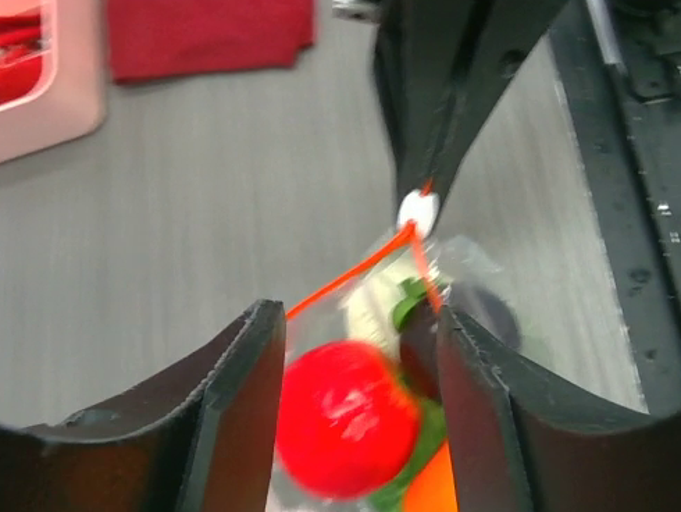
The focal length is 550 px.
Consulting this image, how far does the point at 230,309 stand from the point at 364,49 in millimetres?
269

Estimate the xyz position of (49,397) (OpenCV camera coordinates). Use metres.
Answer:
(-0.262, 0.127, 0.505)

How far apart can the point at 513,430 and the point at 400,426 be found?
0.205m

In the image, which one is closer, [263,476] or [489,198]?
[263,476]

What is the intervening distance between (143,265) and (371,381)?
12.43 inches

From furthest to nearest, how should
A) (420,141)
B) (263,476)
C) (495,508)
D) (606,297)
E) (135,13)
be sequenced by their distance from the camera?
(135,13) > (606,297) > (420,141) > (263,476) > (495,508)

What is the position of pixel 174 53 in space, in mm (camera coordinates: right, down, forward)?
(-162, -198, 540)

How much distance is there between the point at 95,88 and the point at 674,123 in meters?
0.537

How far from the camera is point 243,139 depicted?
1.705ft

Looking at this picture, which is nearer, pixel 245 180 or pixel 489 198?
pixel 489 198

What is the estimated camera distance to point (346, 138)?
19.28 inches

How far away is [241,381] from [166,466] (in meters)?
0.035

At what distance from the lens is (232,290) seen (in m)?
0.482

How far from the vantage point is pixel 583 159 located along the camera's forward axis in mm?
434

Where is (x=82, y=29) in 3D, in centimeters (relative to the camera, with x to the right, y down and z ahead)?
(-26.0, -22.8, 55.9)

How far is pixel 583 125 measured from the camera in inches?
17.33

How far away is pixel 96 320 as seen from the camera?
51.3cm

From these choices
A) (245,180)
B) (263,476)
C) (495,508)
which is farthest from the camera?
(245,180)

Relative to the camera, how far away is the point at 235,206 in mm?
503

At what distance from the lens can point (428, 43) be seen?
170 millimetres

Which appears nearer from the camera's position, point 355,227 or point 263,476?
point 263,476

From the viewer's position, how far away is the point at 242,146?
1.699 ft

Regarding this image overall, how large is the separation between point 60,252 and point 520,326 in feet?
1.426
